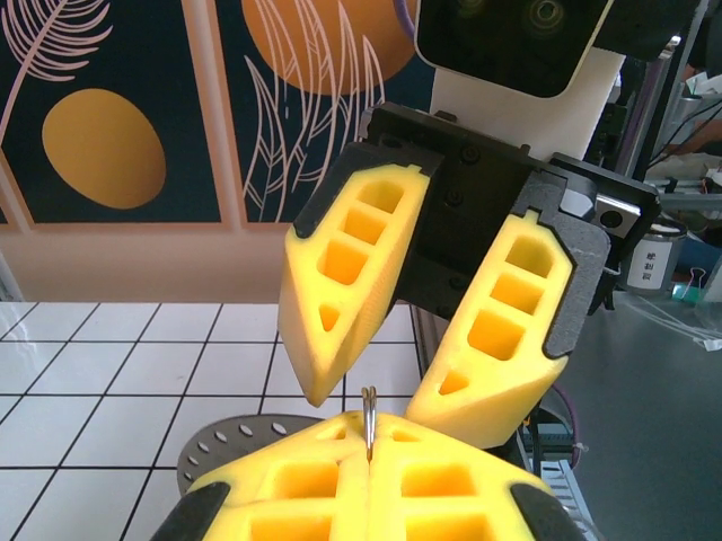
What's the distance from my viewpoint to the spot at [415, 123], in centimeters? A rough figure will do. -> 14 centimeters
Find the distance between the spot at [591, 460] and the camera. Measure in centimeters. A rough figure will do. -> 47 centimeters
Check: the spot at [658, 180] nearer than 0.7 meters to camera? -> no
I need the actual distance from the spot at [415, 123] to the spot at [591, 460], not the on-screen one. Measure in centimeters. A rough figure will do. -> 48 centimeters
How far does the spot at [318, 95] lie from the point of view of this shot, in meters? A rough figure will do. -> 0.61 meters
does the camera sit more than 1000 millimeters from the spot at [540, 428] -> no
